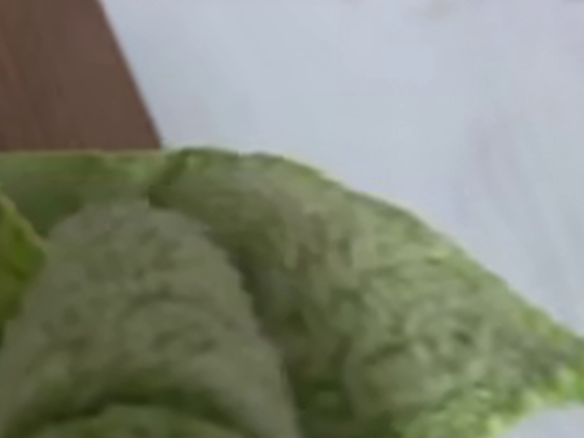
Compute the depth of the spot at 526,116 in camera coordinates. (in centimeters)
Close to 28.9 cm.
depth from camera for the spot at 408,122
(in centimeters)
Somewhere near 30.0 cm.
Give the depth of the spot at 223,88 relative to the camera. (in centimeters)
30.9 cm, roughly.
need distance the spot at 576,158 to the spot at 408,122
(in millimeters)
roughly 49 mm
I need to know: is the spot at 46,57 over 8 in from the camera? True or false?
True
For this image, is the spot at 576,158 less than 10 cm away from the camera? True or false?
False
